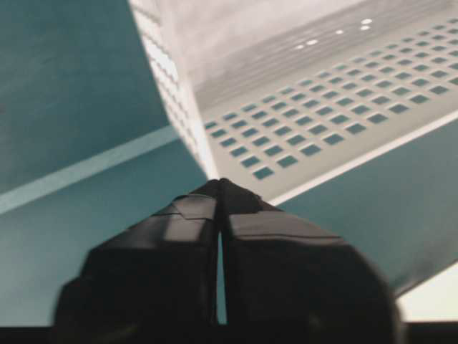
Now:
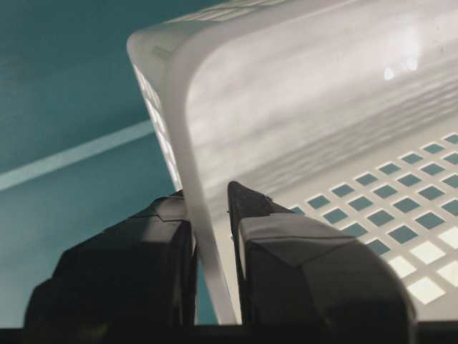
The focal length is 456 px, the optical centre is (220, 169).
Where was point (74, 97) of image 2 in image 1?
[134, 77]
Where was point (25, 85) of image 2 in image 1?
[75, 62]
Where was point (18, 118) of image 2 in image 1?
[67, 104]
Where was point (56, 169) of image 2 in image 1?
[112, 166]
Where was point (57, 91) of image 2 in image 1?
[114, 69]
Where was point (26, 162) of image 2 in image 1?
[77, 158]
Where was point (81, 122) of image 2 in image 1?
[141, 108]
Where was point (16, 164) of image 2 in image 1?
[64, 161]
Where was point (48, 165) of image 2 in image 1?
[102, 161]
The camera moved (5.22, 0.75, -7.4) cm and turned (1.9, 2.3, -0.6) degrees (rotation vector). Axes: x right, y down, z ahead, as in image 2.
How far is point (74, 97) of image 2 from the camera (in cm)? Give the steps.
In image 1: (134, 77)
Lens distortion: small
Without the rotation = (134, 77) rotated by (-1.9, -2.3, 0.6) degrees = (116, 91)
Parallax in x = 116 - 74 = 42 px
Pixels from centre = 116 - 220 = -104 px
Depth = (focal length * move right - pixels from centre * move ahead) / parallax = (456 * 5.22 - (-104) * (-7.4)) / 42 = (2380.32 - 769.6) / 42 = 1610.72 / 42 = 38.4 cm
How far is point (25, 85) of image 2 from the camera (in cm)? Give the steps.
In image 1: (75, 62)
Lens distortion: small
Without the rotation = (75, 62) rotated by (-1.9, -2.3, 0.6) degrees = (57, 75)
Parallax in x = 57 - 25 = 32 px
Pixels from centre = 57 - 220 = -163 px
Depth = (focal length * move right - pixels from centre * move ahead) / parallax = (456 * 5.22 - (-163) * (-7.4)) / 32 = (2380.32 - 1206.2) / 32 = 1174.12 / 32 = 36.7 cm
